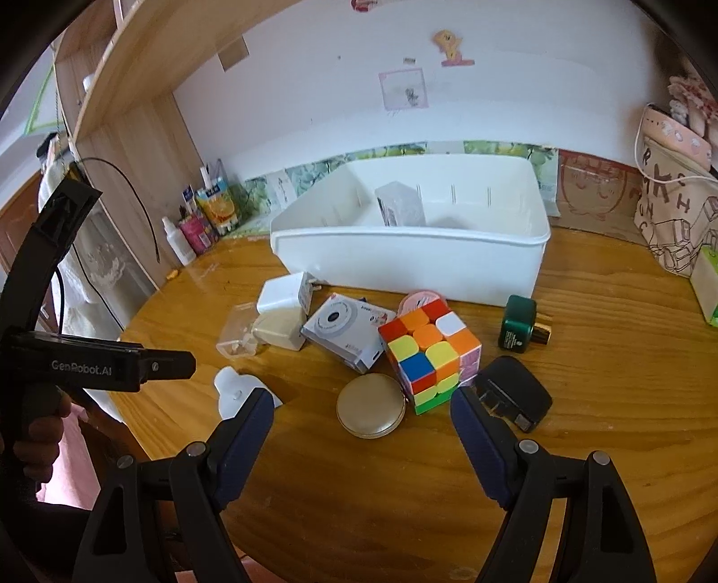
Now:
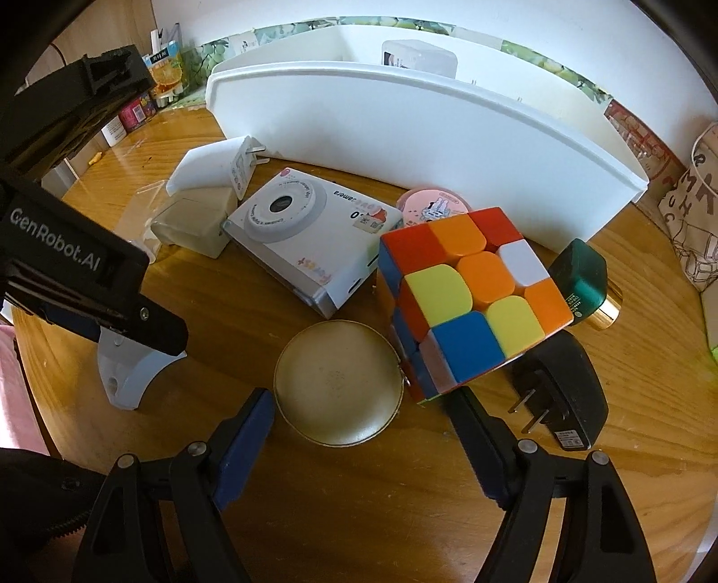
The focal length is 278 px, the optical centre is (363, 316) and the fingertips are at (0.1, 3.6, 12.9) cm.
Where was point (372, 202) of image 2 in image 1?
[380, 310]
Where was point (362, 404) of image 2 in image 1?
[382, 415]
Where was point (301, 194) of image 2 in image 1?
[343, 310]
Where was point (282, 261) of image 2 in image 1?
[337, 347]
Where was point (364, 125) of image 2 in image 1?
[371, 261]
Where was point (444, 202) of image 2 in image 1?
[427, 299]
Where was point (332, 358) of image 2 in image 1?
[365, 392]
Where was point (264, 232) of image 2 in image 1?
[326, 333]
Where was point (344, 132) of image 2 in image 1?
[362, 267]
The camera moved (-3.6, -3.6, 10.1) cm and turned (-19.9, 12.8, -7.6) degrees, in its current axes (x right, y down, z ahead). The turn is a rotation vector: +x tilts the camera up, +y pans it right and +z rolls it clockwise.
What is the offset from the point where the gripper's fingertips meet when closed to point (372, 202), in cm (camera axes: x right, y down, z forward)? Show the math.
Same point in image 1: (380, 310)
Lens distortion: small
Corrected for the turn = (380, 310) rotated by (19.9, -12.8, 7.6) degrees = (324, 206)
Shift in x = 324 - 372 = -48 px
Pixels from centre = 324 - 363 = -39 px
Depth = (focal length * move right - pixels from centre * move ahead) / shift = (278 * (-3.6) - (-39) * 10.1) / (-48) = (-1000.8 - (-393.9)) / (-48) = -606.9 / (-48) = 12.6 cm
Right of the camera: about 0.4 cm
Down from the camera: about -5.5 cm
Offset = (right, down, depth) - fingertips = (0.4, -5.5, 12.6) - (0.1, 3.6, 12.9) = (0.3, -9.1, -0.3) cm
Is that point where the fingertips would close? no
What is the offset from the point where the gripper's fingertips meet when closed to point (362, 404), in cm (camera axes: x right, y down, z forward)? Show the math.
Same point in image 1: (382, 415)
Lens distortion: small
Corrected for the turn = (382, 415) rotated by (19.9, -12.8, 7.6) degrees = (313, 313)
Shift in y = 313 - 404 = -91 px
Pixels from centre = 313 - 316 = -3 px
Depth = (focal length * move down - pixels from centre * move ahead) / shift = (278 * (-3.6) - (-3) * 10.1) / (-91) = (-1000.8 - (-30.3)) / (-91) = -970.5 / (-91) = 10.7 cm
Right of the camera = (x - centre x) * depth / focal length = (362 - 363) * 10.7 / 278 = 0.0 cm
Down from the camera = (y - centre y) * depth / focal length = (404 - 316) * 10.7 / 278 = 3.4 cm
Offset = (right, down, depth) - fingertips = (0.0, 3.4, 10.7) - (0.1, 3.6, 12.9) = (-0.1, -0.2, -2.2) cm
Is that point where the fingertips would close? yes
